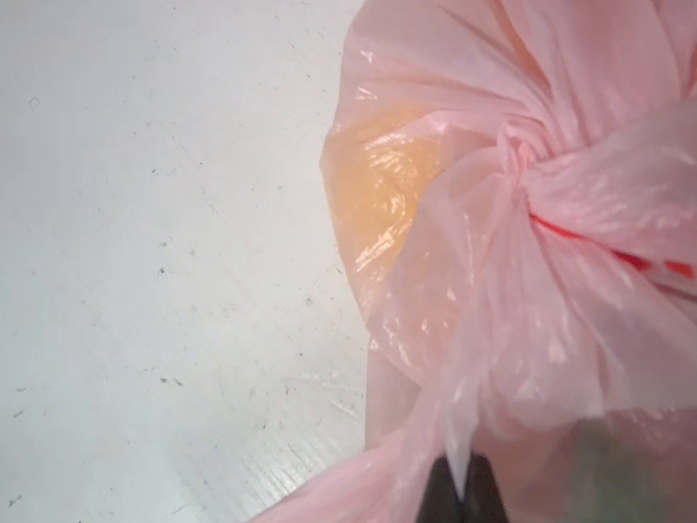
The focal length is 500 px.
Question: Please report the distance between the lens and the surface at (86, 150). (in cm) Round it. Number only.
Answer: 27

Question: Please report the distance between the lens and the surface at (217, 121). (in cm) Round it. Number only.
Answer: 25

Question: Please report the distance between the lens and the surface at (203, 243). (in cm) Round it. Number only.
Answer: 25

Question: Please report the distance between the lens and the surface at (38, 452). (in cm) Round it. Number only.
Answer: 25

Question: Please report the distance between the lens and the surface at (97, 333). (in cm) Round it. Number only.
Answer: 25

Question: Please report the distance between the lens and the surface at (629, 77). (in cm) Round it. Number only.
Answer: 8

